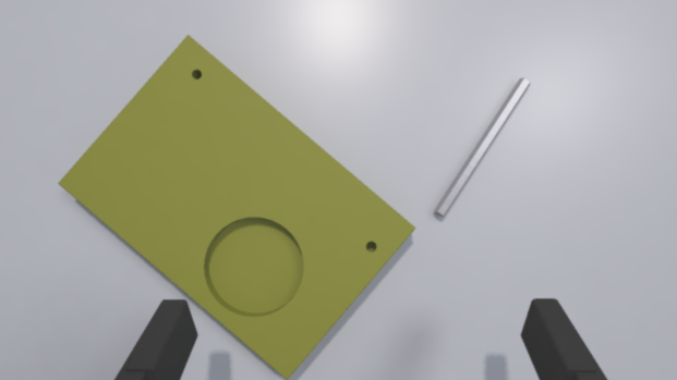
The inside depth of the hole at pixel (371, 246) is 6 millimeters.
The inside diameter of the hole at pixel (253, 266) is 42 millimeters.
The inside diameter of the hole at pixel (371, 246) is 5 millimeters.
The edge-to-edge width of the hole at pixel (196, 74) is 4 millimeters.
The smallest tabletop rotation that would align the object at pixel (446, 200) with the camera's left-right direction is 57 deg.
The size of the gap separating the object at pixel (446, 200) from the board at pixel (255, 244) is 12 millimeters.
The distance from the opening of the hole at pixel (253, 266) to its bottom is 6 millimeters.
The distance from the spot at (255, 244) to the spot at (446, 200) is 86 millimeters.
